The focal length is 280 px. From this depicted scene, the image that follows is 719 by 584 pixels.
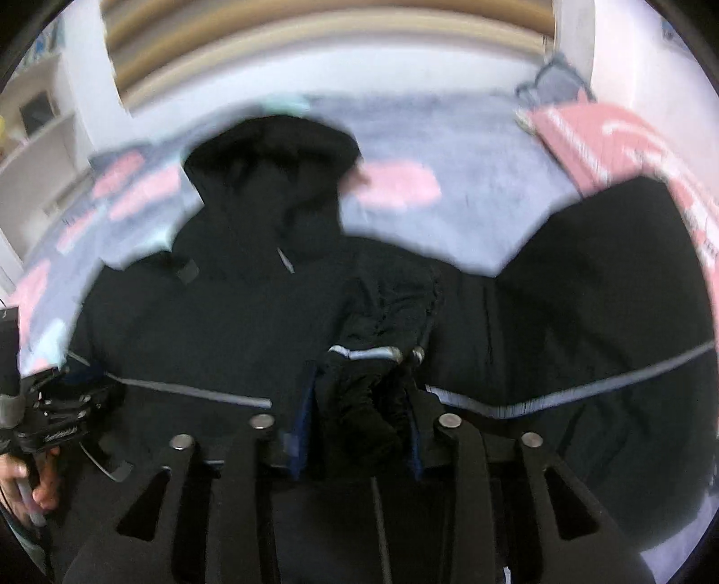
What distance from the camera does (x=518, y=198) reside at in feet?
1.06

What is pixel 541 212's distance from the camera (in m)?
0.30

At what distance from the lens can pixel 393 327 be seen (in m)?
0.11

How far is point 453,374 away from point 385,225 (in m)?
0.19

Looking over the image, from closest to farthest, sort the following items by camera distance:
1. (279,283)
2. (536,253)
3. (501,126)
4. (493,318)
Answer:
(536,253) < (493,318) < (279,283) < (501,126)

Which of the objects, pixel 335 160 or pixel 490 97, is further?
pixel 490 97

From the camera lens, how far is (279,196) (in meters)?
0.33

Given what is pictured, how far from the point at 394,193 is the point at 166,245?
32.5 centimetres

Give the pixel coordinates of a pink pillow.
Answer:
(598,135)

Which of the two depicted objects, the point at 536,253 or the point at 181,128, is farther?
the point at 181,128

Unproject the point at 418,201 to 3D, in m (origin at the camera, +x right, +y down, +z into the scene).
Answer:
(0.077, -0.121, 0.327)

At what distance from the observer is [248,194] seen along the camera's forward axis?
0.33 metres

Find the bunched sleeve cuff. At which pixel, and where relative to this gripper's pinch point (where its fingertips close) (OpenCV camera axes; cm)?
(364, 355), offset (0.2, -1.4, -2.4)

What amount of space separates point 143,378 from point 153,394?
24mm

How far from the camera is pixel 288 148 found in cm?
35.0

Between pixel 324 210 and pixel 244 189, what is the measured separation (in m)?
0.14

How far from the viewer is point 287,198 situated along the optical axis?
1.007 feet

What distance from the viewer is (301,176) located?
1.128 feet

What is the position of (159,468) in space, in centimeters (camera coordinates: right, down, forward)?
(-5.2, 4.5, 4.8)
